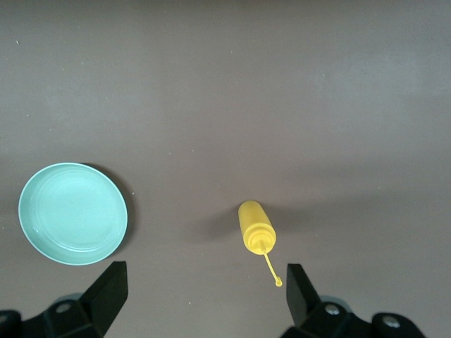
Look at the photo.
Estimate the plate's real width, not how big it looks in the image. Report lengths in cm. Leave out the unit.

19.7

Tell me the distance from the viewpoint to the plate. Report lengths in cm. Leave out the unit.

51.9

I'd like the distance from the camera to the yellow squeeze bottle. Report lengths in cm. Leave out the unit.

39.5

